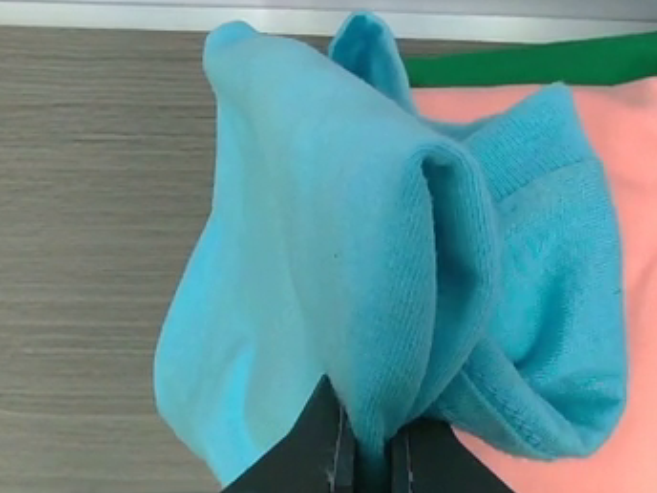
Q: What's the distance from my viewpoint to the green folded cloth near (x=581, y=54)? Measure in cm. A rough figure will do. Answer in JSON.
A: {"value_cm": 37}
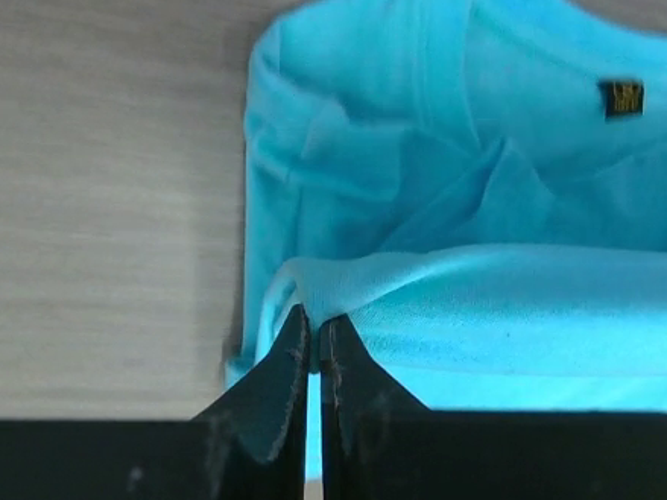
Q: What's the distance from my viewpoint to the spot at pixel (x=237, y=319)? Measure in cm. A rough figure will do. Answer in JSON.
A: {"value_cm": 27}
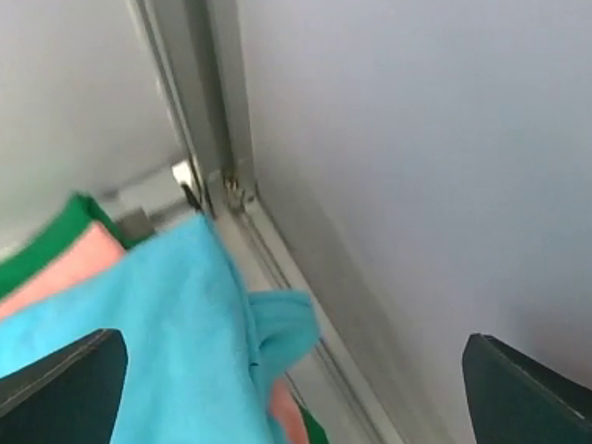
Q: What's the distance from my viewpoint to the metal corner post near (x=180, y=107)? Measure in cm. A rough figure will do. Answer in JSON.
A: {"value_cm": 26}
